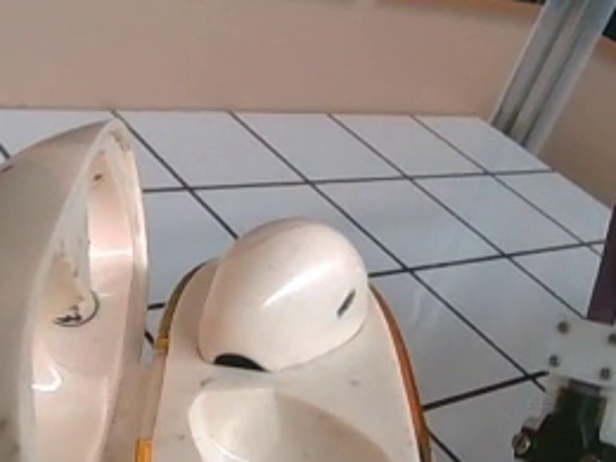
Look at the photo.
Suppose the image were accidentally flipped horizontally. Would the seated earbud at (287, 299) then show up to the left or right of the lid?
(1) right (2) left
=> 2
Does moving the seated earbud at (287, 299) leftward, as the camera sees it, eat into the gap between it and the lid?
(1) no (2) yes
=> 2
